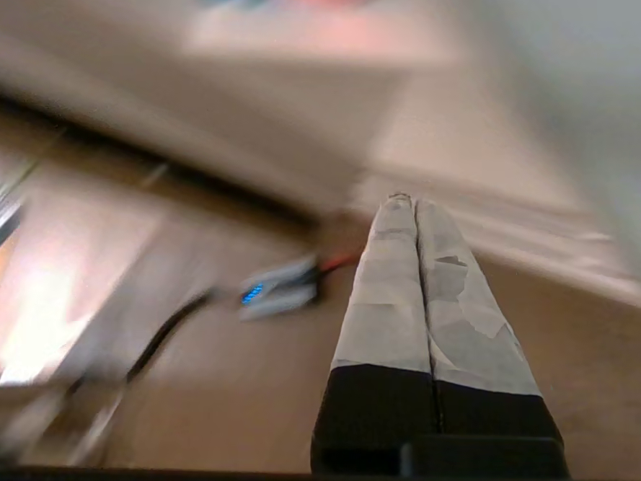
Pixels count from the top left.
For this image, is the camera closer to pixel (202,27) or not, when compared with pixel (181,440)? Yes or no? yes
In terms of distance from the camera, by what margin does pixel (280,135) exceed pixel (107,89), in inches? by 7.8 inches
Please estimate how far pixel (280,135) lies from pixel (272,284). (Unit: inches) Around 16.7 inches.
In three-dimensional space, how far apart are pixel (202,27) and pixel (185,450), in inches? Looks like 43.0 inches.
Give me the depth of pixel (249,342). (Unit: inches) Looks like 48.0 inches.
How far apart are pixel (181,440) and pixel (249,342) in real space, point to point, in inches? About 13.7 inches, straight-line.
